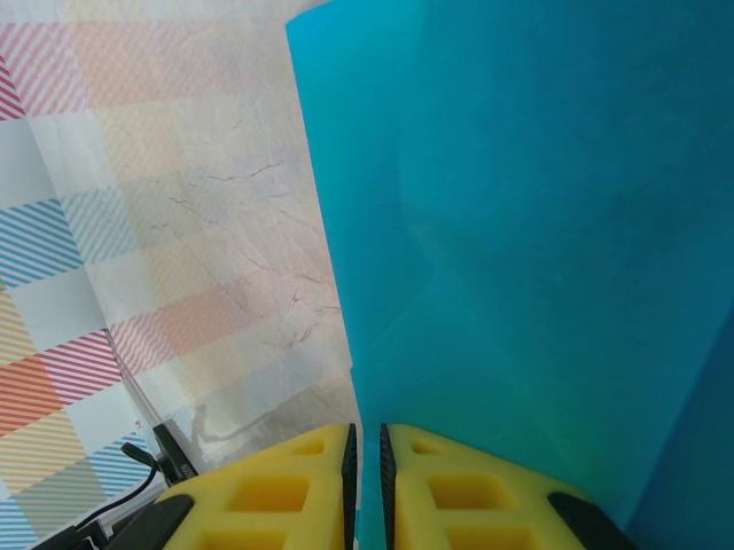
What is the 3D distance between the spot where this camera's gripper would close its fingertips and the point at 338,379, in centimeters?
2.0

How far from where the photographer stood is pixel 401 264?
0.239 ft

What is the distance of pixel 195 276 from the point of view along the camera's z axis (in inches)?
6.82

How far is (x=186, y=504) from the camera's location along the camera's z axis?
61 mm

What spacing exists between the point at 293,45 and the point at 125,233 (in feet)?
0.69

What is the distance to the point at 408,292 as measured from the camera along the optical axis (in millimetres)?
74

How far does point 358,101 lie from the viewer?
0.07 m

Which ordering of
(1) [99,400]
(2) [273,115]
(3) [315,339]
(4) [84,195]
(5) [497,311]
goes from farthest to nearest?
(1) [99,400] → (4) [84,195] → (3) [315,339] → (2) [273,115] → (5) [497,311]

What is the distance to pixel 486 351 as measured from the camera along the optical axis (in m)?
0.07

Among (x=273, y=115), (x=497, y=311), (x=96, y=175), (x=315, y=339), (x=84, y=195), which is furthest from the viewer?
(x=84, y=195)

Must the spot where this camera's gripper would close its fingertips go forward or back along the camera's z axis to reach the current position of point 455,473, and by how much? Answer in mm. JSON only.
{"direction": "back", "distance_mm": 24}

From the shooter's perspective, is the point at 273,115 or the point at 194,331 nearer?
the point at 273,115

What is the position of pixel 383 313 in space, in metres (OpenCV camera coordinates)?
(0.004, 0.007, 0.081)

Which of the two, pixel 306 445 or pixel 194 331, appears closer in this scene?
pixel 306 445

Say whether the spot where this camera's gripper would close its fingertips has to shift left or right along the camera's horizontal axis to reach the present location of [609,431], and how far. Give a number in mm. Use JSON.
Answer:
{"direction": "right", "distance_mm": 28}

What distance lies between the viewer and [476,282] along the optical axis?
2.44 inches

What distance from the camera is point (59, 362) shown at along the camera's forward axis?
552 millimetres

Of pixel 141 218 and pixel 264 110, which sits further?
pixel 141 218

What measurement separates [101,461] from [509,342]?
2.371 feet

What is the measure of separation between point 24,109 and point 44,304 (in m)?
0.23

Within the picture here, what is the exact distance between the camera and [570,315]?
0.173 ft

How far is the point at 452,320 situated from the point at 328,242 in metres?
0.03

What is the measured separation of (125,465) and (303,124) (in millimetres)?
720

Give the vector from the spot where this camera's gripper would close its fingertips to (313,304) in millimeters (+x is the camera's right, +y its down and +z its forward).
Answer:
(-13, -29, 13)

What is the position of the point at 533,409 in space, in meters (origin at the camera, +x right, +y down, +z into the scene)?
(0.024, 0.018, 0.062)

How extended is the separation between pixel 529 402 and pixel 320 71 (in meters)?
0.06

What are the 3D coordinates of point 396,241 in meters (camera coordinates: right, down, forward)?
(0.006, -0.006, 0.072)
